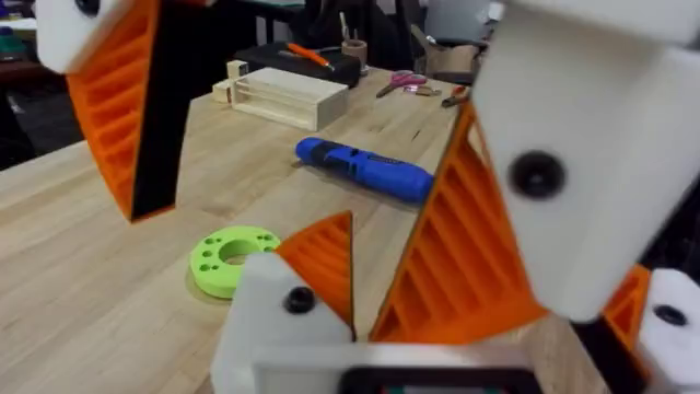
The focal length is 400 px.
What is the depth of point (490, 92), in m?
0.094
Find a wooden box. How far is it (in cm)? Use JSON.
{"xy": [286, 96], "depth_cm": 70.1}
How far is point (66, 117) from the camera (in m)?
2.734
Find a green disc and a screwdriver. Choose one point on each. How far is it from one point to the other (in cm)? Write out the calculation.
Green disc: at (232, 256), depth ≈ 40.5 cm
Screwdriver: at (365, 170), depth ≈ 51.4 cm
Difference across the image ≈ 17.1 cm
Depth difference = 51.4 - 40.5 = 10.9 cm
Distance = sqrt(difference across the image^2 + depth difference^2) = sqrt(17.1^2 + 10.9^2) = 20.3 cm
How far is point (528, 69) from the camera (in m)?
0.088
